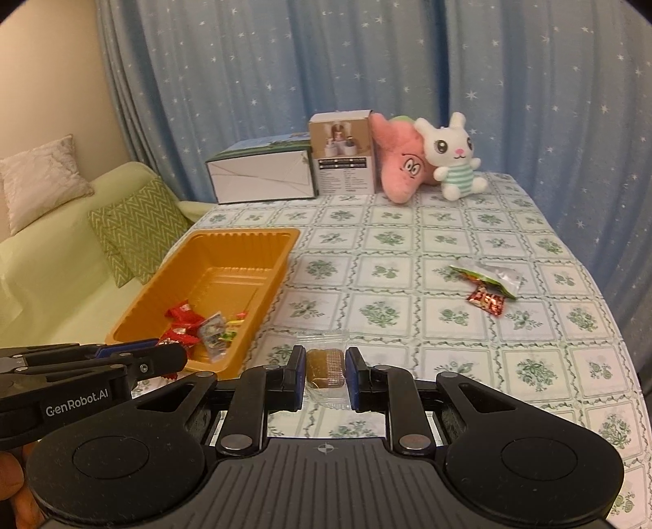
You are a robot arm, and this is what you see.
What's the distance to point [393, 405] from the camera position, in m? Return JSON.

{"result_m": 0.074}

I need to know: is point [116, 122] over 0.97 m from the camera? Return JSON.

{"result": true}

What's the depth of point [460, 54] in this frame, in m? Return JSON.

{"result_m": 0.551}

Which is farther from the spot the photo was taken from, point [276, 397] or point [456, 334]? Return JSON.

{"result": "point [456, 334]"}

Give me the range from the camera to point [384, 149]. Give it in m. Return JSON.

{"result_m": 0.632}

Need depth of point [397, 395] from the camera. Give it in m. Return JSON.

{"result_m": 0.080}

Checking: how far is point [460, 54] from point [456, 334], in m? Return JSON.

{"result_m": 0.692}

